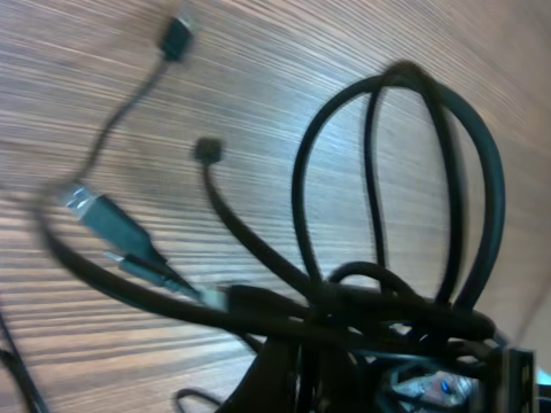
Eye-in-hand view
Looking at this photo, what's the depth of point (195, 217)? Somewhere near 25.3 centimeters.
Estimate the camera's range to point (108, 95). Maybe 19.8 centimeters.
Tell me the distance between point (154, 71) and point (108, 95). roughly 2.6 centimeters
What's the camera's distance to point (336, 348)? The camera is 7.6 centimeters from point (336, 348).
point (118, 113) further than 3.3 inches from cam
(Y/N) Y
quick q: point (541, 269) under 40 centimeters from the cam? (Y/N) N
